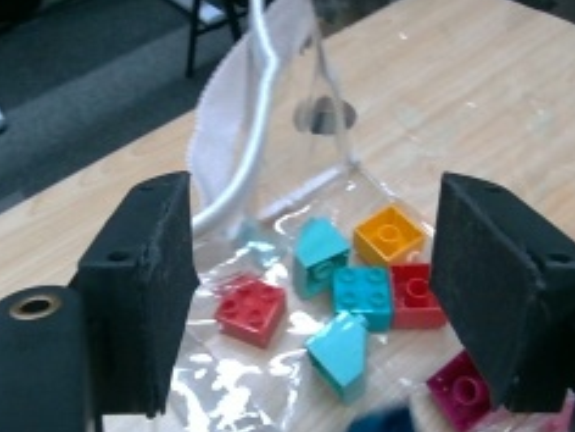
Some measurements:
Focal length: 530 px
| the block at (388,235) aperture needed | 1.5 inches. |
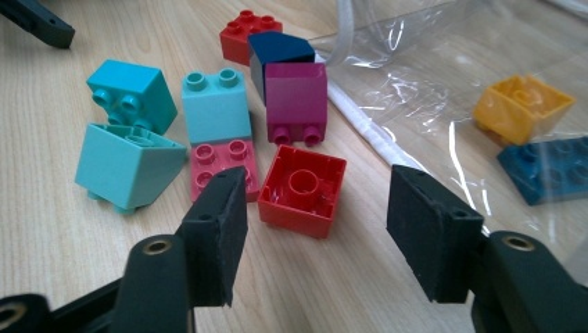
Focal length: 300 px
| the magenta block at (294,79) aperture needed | 1.2 inches. |
